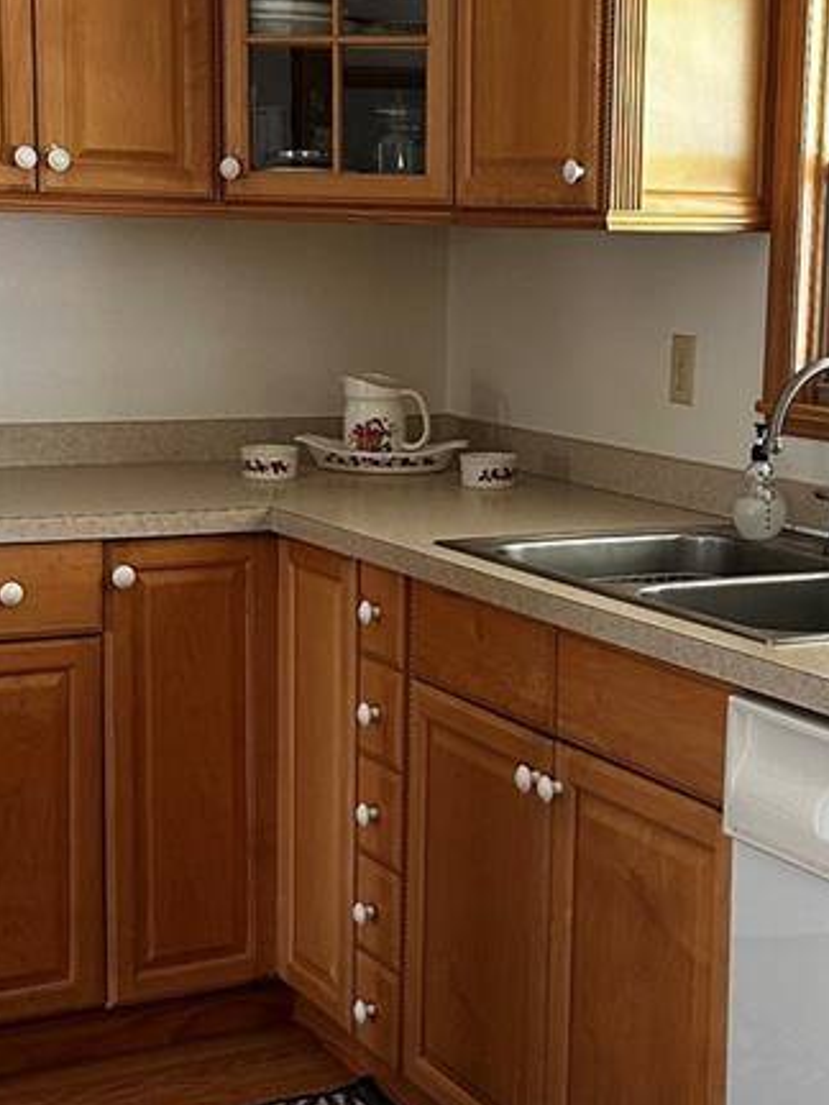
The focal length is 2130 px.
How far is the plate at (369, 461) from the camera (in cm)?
398.2
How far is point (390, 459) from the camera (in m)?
3.957
